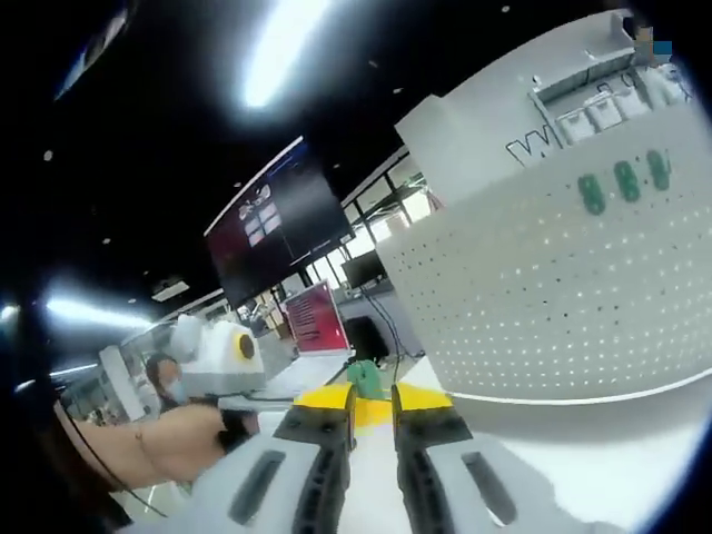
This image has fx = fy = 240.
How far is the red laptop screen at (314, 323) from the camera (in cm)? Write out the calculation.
Real size ≈ 22.8 cm
Edges: (304, 290), (324, 351)
Size in pixels = √((324 − 304)² + (351 − 290)²) = 64 px
Depth = focal length × real size / size in pixels = 240 × 22.8 / 64 = 85.5 cm
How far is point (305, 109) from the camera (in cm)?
189.5
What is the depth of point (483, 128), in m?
2.063
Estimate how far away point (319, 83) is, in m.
1.617
